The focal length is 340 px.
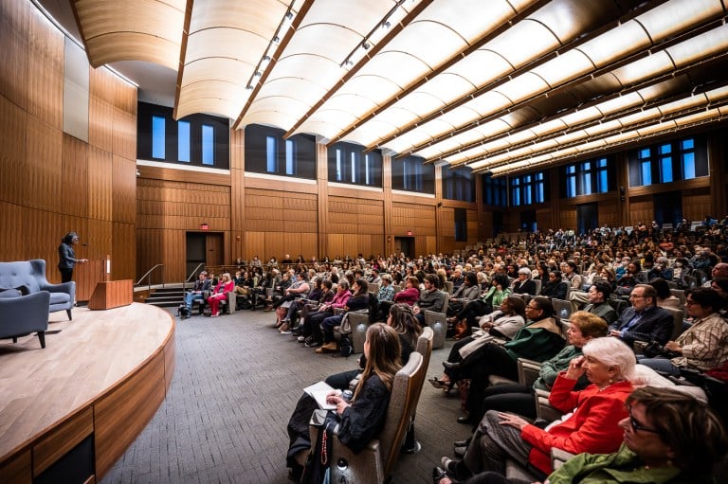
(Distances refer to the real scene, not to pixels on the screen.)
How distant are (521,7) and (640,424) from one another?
785 cm

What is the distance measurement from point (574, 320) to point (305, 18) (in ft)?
25.2

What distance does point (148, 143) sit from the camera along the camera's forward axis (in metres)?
11.7

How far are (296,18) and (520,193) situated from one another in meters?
19.1

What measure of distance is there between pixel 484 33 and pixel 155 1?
272 inches

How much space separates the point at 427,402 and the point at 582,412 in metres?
1.75

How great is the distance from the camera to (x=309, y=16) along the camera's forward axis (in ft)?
23.3

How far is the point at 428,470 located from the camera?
2164 mm

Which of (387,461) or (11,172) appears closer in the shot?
(387,461)

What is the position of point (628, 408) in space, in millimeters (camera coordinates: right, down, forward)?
(889, 560, 1141)

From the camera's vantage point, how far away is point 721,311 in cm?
284

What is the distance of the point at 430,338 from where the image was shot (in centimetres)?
233

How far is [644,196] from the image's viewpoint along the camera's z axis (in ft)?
54.9

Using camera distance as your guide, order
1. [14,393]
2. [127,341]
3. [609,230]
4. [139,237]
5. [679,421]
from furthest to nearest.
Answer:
[609,230] > [139,237] > [127,341] > [14,393] > [679,421]

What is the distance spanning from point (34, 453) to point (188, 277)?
1200 cm

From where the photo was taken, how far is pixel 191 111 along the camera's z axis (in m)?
11.2

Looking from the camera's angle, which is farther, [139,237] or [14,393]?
[139,237]

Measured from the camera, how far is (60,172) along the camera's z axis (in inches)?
290

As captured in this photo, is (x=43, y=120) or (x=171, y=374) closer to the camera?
(x=171, y=374)

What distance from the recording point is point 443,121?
40.6 ft

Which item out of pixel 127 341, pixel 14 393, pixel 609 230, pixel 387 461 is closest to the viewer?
pixel 387 461

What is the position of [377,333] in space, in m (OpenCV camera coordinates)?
(0.08, 0.54, 1.98)

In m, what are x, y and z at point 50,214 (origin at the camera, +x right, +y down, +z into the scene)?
(-6.47, -0.57, 7.02)
